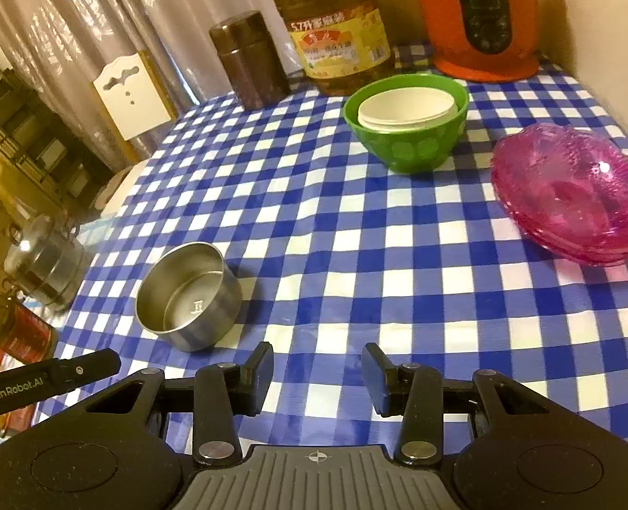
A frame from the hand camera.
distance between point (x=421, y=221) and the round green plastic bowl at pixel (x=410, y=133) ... 3.6 inches
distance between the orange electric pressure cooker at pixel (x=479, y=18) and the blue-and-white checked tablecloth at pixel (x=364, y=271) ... 16.4 inches
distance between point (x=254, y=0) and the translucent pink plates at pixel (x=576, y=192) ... 60.6 inches
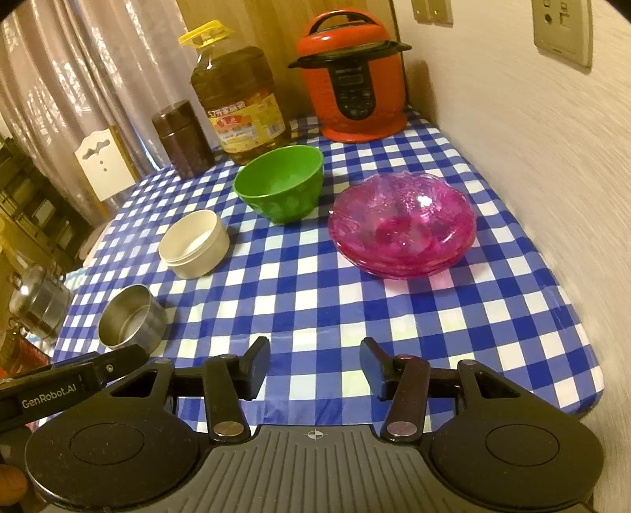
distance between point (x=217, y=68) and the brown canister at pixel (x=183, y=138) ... 8.4 inches
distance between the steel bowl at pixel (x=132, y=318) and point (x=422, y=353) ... 16.9 inches
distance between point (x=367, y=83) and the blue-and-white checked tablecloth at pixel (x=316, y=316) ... 17.0 inches
